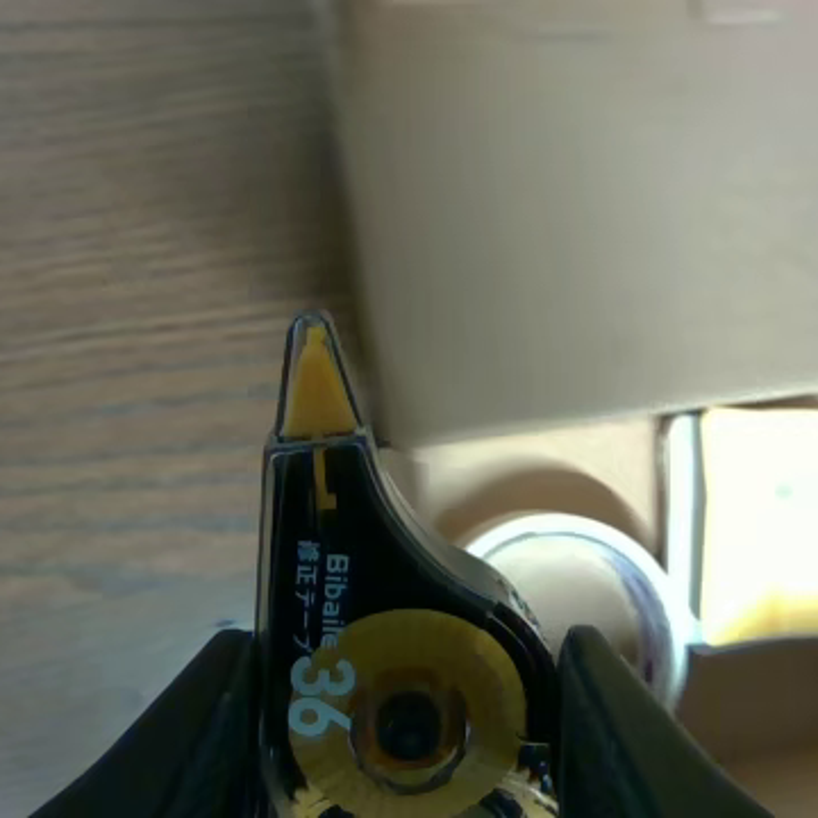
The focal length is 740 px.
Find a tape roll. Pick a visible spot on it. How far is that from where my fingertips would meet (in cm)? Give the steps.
Where the fingertips would meet: pixel (391, 671), depth ≈ 9.5 cm
Tape roll: pixel (576, 571), depth ≈ 25.8 cm
Ahead = object depth - fingertip depth = 25.8 - 9.5 = 16.3 cm
Right of the fingertips ≈ 6.3 cm
Down from the fingertips ≈ 2.3 cm
Straight-line distance = sqrt(ahead^2 + right^2 + down^2) = sqrt(16.3^2 + 6.3^2 + 2.3^2) = 17.6 cm
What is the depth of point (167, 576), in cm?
25.4
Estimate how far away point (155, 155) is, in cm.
26.1
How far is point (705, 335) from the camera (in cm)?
18.2
